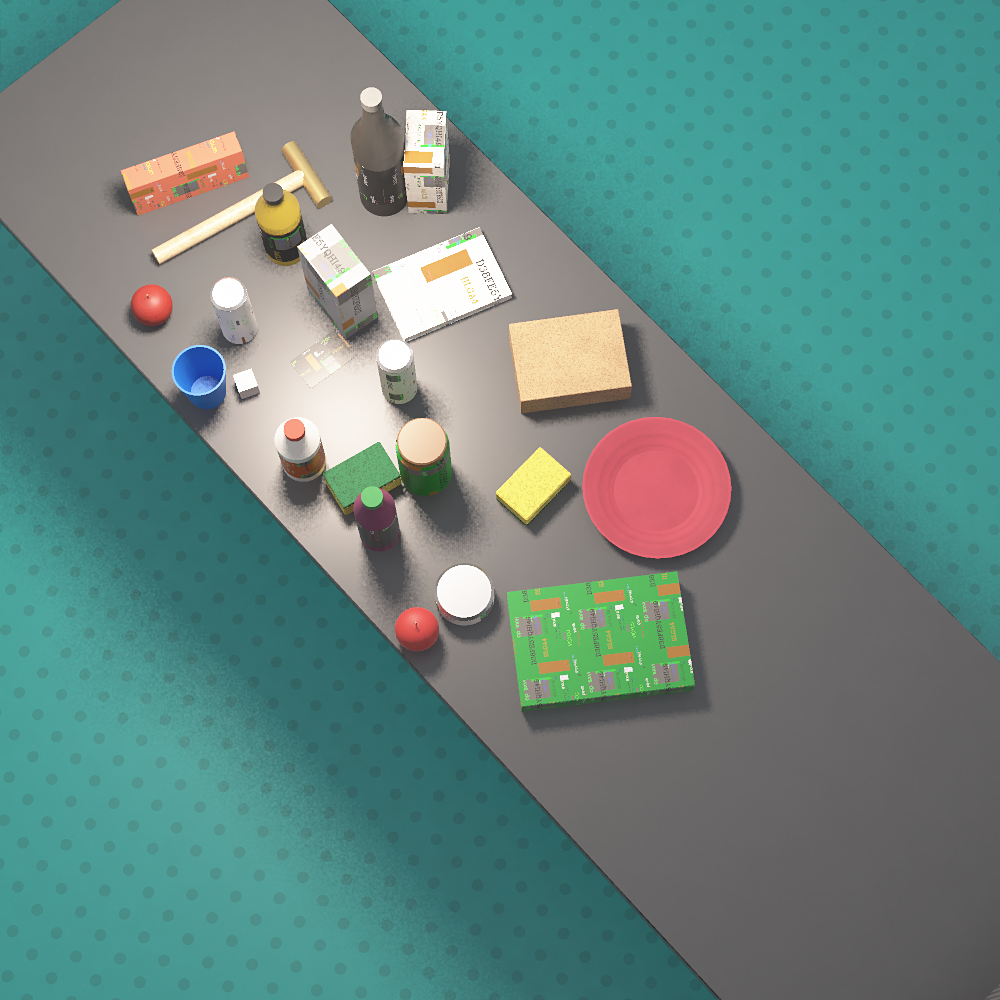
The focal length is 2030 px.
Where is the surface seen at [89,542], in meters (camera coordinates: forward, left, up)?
(3.568, 0.722, -0.075)

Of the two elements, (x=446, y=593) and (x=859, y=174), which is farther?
(x=859, y=174)

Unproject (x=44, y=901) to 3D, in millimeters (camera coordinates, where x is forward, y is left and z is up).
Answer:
(3379, 759, -669)

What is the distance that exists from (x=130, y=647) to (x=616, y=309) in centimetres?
110.4

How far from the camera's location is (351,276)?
2889mm

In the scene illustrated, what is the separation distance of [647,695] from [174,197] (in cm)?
104.3

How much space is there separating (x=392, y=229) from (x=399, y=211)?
3.1 cm

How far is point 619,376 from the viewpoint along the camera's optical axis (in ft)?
9.694

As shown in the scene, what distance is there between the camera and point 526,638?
9.373 ft

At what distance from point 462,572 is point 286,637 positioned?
0.717m

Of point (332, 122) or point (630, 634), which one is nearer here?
point (630, 634)

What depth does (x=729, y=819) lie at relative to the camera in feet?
9.219

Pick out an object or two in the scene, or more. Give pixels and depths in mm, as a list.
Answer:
- cup (201,375): 3008 mm
- bottle (378,157): 2913 mm

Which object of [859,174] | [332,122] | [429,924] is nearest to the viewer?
[332,122]

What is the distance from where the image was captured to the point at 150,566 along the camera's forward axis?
3.554m

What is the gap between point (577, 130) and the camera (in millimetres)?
3806

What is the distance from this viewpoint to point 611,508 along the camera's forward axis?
2940mm

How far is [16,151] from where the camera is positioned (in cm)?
313.2
